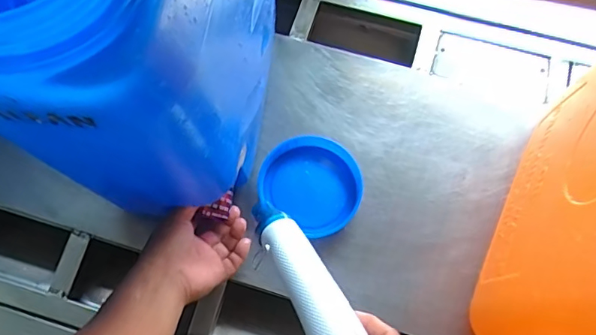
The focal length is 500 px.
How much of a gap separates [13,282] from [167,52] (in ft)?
1.591

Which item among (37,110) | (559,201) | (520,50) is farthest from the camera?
(520,50)

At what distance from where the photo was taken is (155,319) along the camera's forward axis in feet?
1.354

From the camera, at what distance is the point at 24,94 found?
0.251 metres

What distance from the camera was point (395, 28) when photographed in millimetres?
681

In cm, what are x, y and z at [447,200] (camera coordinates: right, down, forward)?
(18.0, 4.0, 60.0)

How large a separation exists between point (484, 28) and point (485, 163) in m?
0.192

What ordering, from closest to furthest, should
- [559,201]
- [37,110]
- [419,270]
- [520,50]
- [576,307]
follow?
[37,110] → [576,307] → [559,201] → [419,270] → [520,50]

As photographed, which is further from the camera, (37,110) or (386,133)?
(386,133)

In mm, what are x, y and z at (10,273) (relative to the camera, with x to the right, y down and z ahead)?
(-355, 130, 612)

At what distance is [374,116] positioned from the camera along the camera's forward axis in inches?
24.91

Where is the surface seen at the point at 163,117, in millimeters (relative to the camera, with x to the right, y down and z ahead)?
(-81, -30, 299)

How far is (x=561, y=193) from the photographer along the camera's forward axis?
414 millimetres

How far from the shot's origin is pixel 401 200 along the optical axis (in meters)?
0.607

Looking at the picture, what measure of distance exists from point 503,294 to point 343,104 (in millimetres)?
296

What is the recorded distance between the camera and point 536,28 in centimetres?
67.4

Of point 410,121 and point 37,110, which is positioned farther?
point 410,121

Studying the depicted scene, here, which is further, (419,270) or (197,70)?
(419,270)

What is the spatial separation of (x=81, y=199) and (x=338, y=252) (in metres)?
0.320

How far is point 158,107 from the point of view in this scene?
11.16 inches

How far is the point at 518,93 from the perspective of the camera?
63.9 cm

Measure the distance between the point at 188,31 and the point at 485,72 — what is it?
490mm

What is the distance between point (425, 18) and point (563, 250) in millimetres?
397
